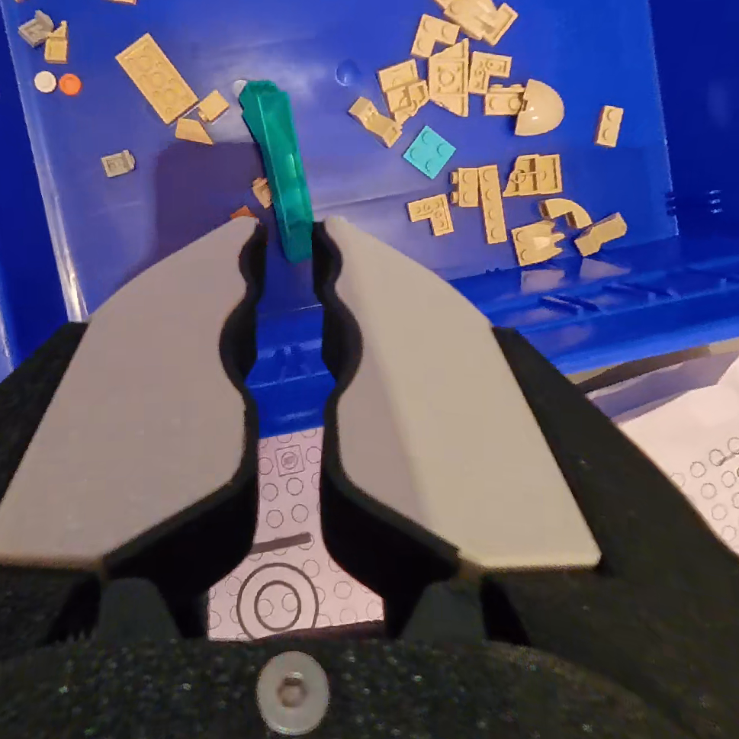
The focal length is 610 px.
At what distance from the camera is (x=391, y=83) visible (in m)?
0.24

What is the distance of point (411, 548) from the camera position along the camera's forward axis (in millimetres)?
72

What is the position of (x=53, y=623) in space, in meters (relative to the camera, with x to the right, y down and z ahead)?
(-0.030, 0.023, 0.059)

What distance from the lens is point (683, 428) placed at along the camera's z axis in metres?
0.25

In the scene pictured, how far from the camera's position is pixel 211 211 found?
236 mm

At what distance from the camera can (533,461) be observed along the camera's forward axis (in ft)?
0.26

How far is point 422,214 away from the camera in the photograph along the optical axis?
0.819 feet

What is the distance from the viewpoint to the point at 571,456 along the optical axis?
0.08 m

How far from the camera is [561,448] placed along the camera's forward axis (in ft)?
0.27

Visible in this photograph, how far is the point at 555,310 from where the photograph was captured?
0.20 meters
